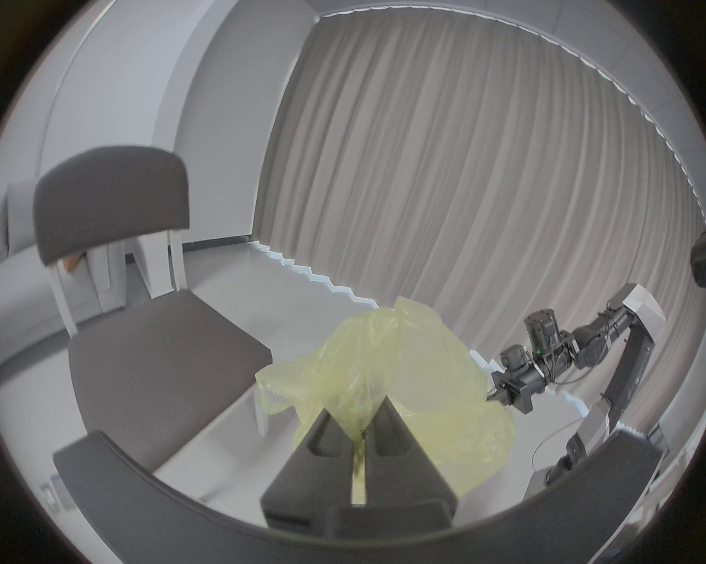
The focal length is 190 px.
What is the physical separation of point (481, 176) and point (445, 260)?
0.624 meters

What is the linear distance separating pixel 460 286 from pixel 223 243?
86.67 inches

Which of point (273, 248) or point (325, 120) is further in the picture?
point (273, 248)

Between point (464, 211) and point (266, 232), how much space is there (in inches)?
72.17

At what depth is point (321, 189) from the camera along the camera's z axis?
150.8 centimetres

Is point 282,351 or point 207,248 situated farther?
point 207,248

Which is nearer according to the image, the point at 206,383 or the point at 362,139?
the point at 206,383

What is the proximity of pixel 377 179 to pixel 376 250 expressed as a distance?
550 millimetres

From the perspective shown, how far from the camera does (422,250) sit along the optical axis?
130.2cm

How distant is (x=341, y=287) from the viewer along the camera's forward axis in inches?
66.03

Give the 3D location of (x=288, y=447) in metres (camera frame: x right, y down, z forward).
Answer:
(-0.229, 0.572, 0.505)

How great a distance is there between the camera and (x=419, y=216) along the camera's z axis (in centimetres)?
122.7

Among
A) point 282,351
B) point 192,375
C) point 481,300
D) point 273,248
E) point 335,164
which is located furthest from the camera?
point 273,248

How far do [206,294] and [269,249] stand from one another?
0.958 m

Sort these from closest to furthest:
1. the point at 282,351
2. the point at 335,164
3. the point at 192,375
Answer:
the point at 192,375 → the point at 282,351 → the point at 335,164

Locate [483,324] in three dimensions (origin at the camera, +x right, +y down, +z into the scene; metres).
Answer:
(0.935, 0.305, 1.192)

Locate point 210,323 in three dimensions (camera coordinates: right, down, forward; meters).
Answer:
(-0.336, 0.096, 0.370)

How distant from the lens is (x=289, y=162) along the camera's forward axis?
1.540 metres

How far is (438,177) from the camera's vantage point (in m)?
1.131

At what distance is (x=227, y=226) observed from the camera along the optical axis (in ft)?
5.430

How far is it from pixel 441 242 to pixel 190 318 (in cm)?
134.0

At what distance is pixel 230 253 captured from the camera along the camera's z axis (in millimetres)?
1639

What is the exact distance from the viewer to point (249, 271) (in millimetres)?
1479
